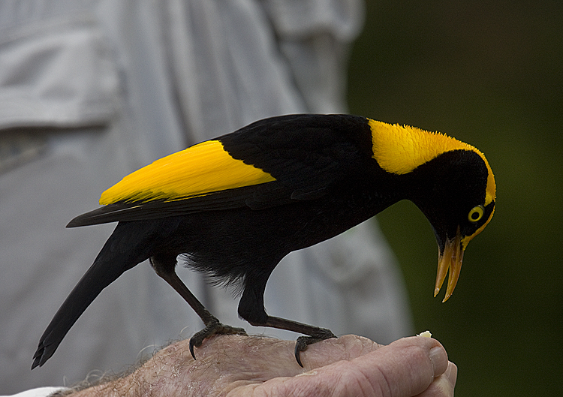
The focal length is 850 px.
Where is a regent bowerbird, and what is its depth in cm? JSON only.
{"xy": [279, 208], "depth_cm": 31.9}
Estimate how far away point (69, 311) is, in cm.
30.1
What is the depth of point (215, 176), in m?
0.32
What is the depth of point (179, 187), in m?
0.31
